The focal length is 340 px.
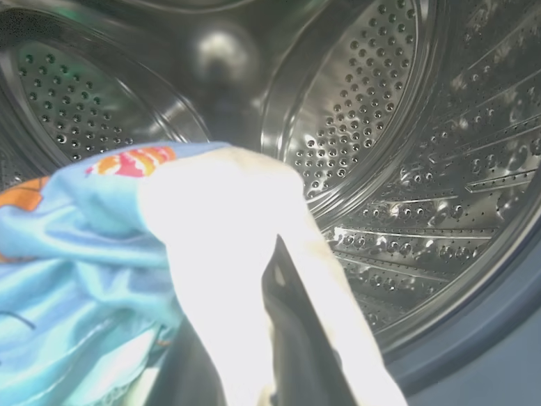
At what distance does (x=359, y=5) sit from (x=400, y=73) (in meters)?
0.092

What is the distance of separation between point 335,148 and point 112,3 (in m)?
0.298

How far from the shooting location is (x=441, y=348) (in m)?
0.189

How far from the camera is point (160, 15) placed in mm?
338

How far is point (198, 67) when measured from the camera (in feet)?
1.205

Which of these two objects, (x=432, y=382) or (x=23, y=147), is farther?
(x=23, y=147)

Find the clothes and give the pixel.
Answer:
(92, 251)

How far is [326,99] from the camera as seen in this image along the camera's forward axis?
0.416 m

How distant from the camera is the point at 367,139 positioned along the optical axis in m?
0.443

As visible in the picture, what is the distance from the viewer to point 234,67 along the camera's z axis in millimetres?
374

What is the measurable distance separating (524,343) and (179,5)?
1.250 ft

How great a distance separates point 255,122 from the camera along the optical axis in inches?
16.07

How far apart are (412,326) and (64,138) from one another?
1.316 ft

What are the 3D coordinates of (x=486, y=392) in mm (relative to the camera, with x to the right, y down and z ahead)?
(103, 91, 161)

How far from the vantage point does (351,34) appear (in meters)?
0.385

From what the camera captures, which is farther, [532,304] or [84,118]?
[84,118]

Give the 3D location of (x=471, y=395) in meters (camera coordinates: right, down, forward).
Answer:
(0.099, 0.095, 0.166)
